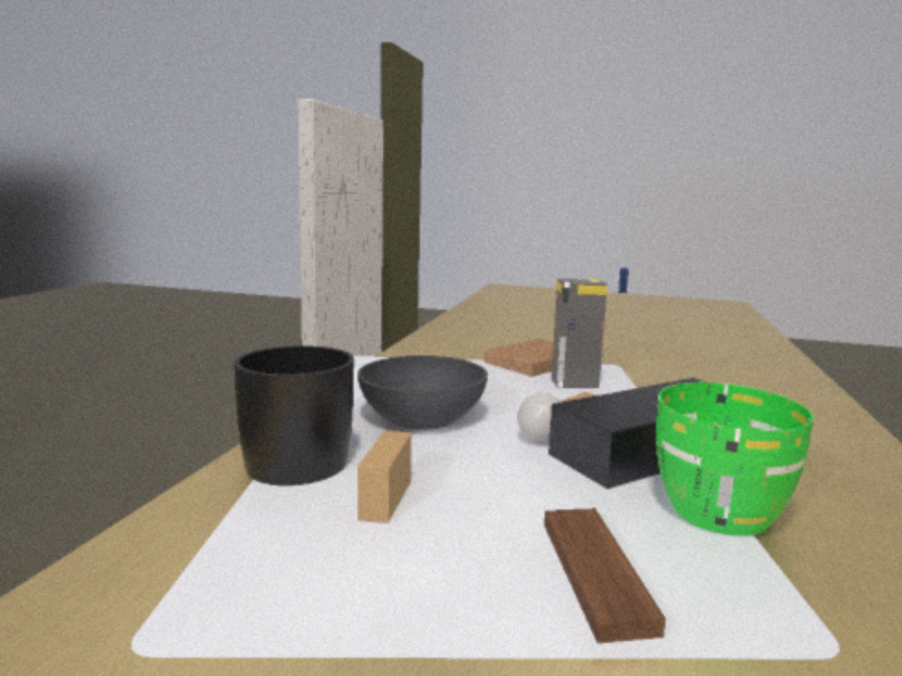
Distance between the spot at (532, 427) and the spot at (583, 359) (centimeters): 18 cm
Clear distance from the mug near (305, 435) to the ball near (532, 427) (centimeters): 13 cm
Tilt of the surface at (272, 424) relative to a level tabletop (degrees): 88°
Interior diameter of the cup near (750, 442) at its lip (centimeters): 9 cm
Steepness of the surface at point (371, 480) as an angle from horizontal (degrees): 90°
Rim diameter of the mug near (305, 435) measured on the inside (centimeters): 7 cm
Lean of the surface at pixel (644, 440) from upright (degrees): 0°
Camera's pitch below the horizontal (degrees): 13°
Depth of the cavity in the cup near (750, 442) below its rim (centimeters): 7 cm
